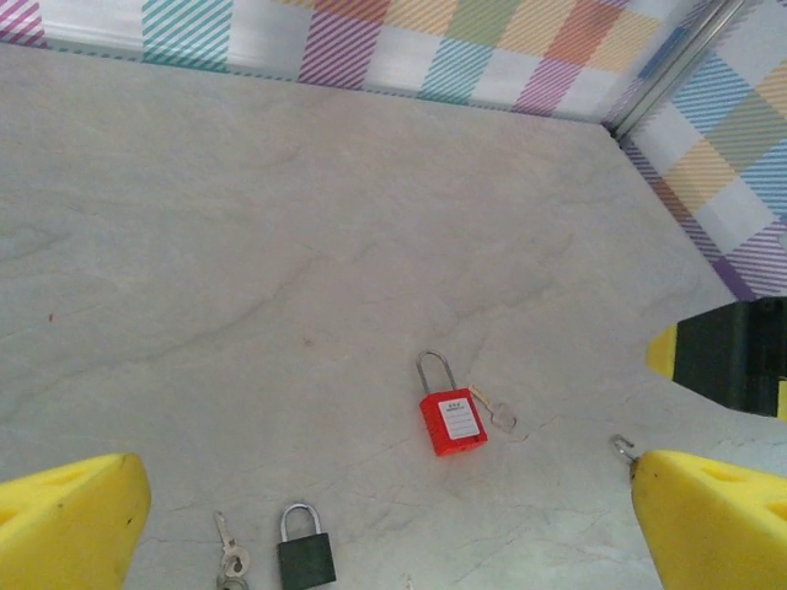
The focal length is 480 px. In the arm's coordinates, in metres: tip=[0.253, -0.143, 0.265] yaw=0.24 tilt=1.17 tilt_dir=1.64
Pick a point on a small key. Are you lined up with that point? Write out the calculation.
Small key: at (236, 559)
Spot straight below the gripper: below the picture
Offset right in the picture ~ -0.004 m
Offset up in the picture ~ 0.028 m
Picture right, in the arm's axes = (cos(yaw), sin(yaw)) = (cos(0.24), sin(0.24)) = (0.971, 0.238)
Picture up, in the arm's axes = (-sin(yaw), cos(yaw)) = (-0.238, 0.971)
Move = offset right * picture right + offset up * picture up = -0.004 * (0.971, 0.238) + 0.028 * (-0.238, 0.971) = (-0.011, 0.026) m
New position = tip + move = (0.253, -0.143) + (-0.011, 0.026) = (0.242, -0.117) m
Distance to move = sqrt((-0.011)**2 + 0.026**2) = 0.028 m
Lined up (within 0.02 m)? 0.028 >= 0.02, so no
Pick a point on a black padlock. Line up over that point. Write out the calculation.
Black padlock: at (304, 558)
Spot straight below the gripper: below the picture
Offset right in the picture ~ 0.036 m
Offset up in the picture ~ 0.029 m
Picture right, in the arm's axes = (cos(yaw), sin(yaw)) = (cos(0.24), sin(0.24)) = (0.971, 0.238)
Picture up, in the arm's axes = (-sin(yaw), cos(yaw)) = (-0.238, 0.971)
Move = offset right * picture right + offset up * picture up = 0.036 * (0.971, 0.238) + 0.029 * (-0.238, 0.971) = (0.028, 0.037) m
New position = tip + move = (0.253, -0.143) + (0.028, 0.037) = (0.281, -0.106) m
Distance to move = sqrt(0.028**2 + 0.037**2) = 0.046 m
Lined up before moving (within 0.02 m)? 0.046 >= 0.02, so no
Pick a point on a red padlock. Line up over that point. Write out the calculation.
Red padlock: at (455, 427)
Spot straight below the gripper: below the picture
Offset right in the picture ~ 0.140 m
Offset up in the picture ~ 0.123 m
Picture right, in the arm's axes = (cos(yaw), sin(yaw)) = (cos(0.24), sin(0.24)) = (0.971, 0.238)
Picture up, in the arm's axes = (-sin(yaw), cos(yaw)) = (-0.238, 0.971)
Move = offset right * picture right + offset up * picture up = 0.140 * (0.971, 0.238) + 0.123 * (-0.238, 0.971) = (0.107, 0.153) m
New position = tip + move = (0.253, -0.143) + (0.107, 0.153) = (0.360, 0.010) m
Distance to move = sqrt(0.107**2 + 0.153**2) = 0.187 m
Lined up before moving (within 0.02 m)? 0.187 >= 0.02, so no
